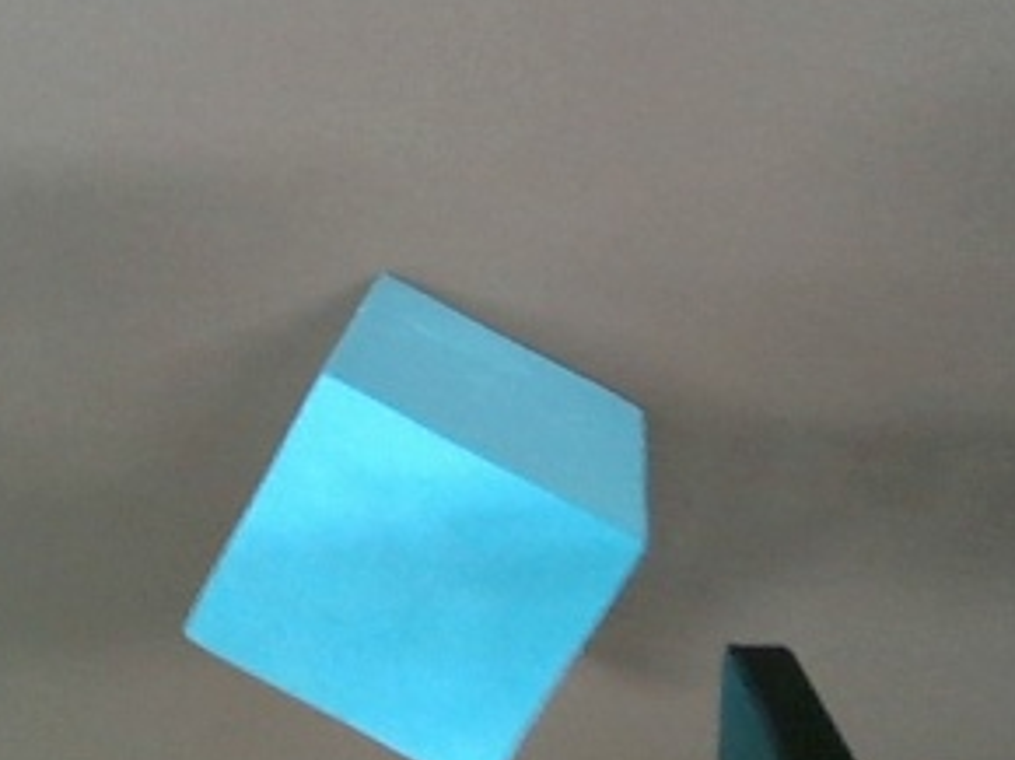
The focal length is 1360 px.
**Measure the width of the loose light blue block at pixel 421,537 from the image. Tell me briefly.**
About 62 millimeters.

